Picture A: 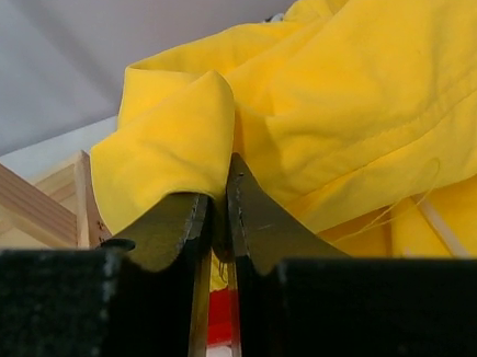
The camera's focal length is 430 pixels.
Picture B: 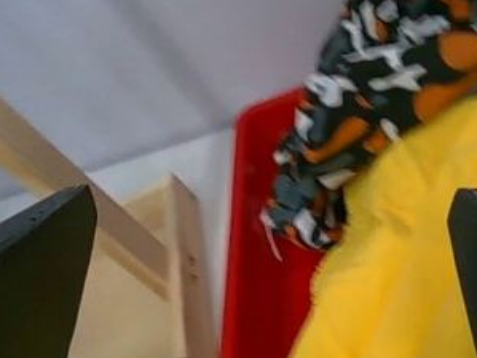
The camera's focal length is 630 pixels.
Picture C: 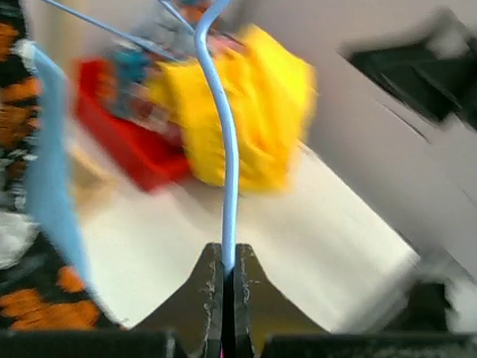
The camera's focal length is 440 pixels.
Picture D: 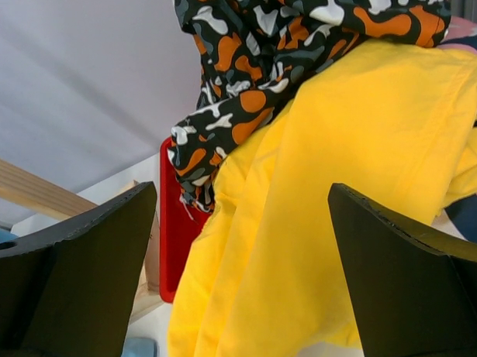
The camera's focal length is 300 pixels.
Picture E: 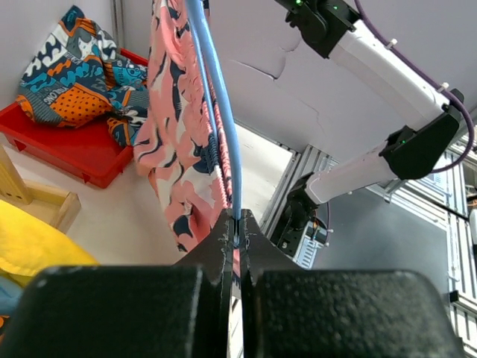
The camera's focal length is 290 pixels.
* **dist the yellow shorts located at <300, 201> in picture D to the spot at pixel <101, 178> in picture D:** 0.647 m
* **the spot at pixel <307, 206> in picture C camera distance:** 0.881 m
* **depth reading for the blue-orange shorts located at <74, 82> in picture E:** 0.748 m
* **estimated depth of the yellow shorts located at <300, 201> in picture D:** 0.236 m
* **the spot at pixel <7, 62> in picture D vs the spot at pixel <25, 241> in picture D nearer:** the spot at pixel <25, 241> in picture D
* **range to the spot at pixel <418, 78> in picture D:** 0.225 m
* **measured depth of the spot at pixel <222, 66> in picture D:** 0.333 m
